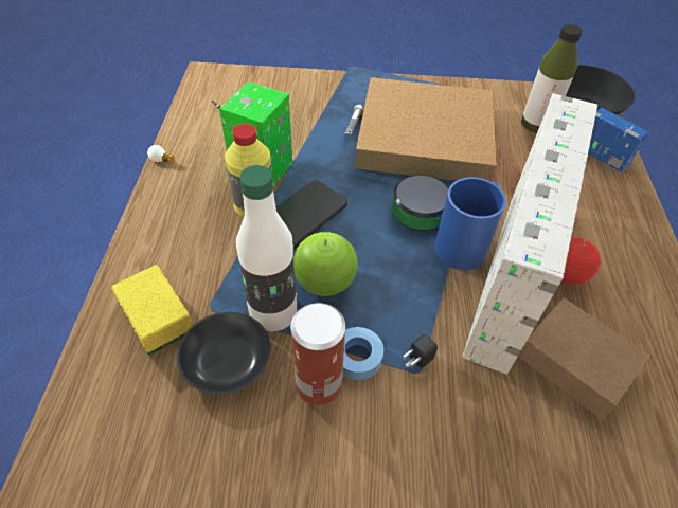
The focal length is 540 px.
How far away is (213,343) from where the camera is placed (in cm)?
65.1

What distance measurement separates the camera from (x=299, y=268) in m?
0.662

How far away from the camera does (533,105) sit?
90.0 centimetres

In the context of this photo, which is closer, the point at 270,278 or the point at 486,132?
the point at 270,278

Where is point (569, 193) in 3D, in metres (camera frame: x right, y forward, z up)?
(0.239, 0.560, 0.063)

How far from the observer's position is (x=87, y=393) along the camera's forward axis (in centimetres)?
61.1

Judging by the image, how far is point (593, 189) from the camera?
84.3cm

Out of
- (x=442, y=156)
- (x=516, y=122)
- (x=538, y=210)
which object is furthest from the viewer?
(x=516, y=122)

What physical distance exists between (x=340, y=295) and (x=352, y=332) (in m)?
0.071

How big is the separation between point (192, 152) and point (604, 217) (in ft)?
2.122

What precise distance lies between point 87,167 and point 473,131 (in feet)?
4.970

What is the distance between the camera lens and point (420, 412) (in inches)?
23.89

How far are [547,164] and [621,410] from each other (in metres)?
0.292

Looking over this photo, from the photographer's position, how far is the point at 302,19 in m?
2.590

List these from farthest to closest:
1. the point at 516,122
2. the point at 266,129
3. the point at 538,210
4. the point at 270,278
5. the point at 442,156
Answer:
the point at 516,122 → the point at 442,156 → the point at 266,129 → the point at 270,278 → the point at 538,210

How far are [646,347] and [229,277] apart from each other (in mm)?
534

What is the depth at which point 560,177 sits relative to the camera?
57.5cm

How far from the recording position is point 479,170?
32.40 inches

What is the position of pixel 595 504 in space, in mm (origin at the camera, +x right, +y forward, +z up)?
(261, 549, -255)

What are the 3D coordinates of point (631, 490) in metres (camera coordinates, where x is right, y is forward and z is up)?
(0.303, 0.559, -0.245)

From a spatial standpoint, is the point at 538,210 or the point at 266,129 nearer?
the point at 538,210

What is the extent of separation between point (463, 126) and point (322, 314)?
0.483 meters

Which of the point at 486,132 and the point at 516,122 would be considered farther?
the point at 516,122
